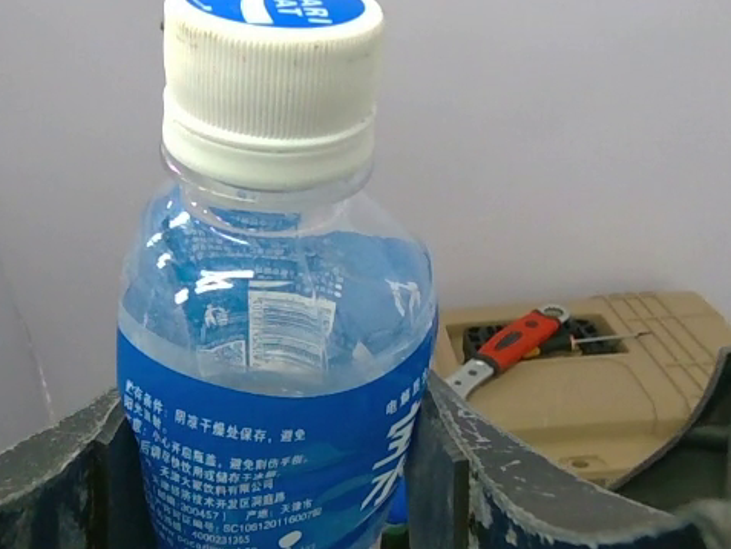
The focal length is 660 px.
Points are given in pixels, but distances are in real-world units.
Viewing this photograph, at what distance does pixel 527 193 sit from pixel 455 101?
0.13 metres

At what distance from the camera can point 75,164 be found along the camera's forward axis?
2.186 feet

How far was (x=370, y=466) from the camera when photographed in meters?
0.11

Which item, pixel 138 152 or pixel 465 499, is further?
pixel 138 152

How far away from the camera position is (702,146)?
2.337ft

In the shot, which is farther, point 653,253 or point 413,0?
point 653,253

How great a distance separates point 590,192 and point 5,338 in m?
0.65

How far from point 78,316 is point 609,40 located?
2.087 feet

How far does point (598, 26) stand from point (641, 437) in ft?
1.27

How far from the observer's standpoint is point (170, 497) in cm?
10.6

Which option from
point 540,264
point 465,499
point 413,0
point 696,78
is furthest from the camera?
point 540,264

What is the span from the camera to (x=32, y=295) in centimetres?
72.8

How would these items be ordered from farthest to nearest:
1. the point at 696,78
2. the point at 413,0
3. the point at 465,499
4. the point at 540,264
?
the point at 540,264 > the point at 696,78 > the point at 413,0 > the point at 465,499

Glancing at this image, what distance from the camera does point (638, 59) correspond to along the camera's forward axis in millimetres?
670

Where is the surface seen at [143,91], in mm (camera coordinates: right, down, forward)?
(-220, -180, 641)

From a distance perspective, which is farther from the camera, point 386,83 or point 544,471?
point 386,83

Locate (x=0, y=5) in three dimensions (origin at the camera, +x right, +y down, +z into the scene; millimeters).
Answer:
(-340, -251, 596)

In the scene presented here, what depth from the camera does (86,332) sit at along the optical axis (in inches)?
29.70

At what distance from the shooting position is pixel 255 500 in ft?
0.34

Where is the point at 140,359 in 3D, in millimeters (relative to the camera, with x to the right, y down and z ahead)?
(-34, 13, 96)

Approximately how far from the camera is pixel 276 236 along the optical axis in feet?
0.31

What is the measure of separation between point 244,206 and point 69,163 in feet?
2.14

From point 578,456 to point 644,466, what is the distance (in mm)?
291
